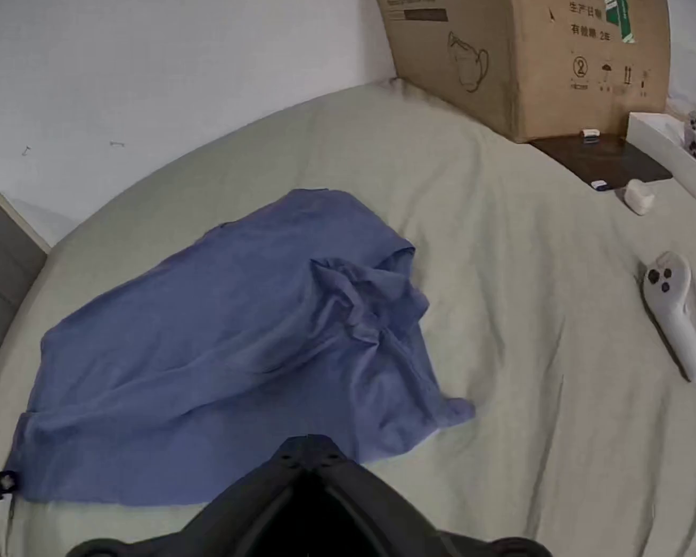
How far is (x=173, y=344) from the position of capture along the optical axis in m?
0.302

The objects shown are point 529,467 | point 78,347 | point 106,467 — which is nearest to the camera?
point 529,467

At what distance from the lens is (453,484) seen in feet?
0.555

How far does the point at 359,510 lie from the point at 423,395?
6.51 inches

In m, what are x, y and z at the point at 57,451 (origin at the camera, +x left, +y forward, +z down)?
(0.387, 0.227, 0.226)

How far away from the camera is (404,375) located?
0.229 meters

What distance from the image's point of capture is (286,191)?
466 millimetres

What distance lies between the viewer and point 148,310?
35.4 cm

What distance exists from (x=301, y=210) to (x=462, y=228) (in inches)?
8.01

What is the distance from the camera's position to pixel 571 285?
0.250 metres

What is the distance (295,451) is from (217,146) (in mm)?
889

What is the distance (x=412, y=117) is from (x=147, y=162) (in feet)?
2.761

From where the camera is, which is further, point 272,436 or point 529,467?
point 272,436

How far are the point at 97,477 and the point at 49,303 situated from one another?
59.2cm

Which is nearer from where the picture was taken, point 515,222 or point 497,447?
point 497,447

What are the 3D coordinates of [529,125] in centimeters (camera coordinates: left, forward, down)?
(-31.5, 42.5, -26.4)

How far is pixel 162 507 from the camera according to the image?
0.180m

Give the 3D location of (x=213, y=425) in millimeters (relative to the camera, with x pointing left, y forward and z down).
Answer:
(118, 229, 131)

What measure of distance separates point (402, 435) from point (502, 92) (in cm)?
53.8

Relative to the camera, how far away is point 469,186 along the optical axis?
37.6 centimetres

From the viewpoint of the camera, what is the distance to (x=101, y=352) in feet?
1.075

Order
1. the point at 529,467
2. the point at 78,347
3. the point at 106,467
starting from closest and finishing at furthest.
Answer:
the point at 529,467 < the point at 106,467 < the point at 78,347
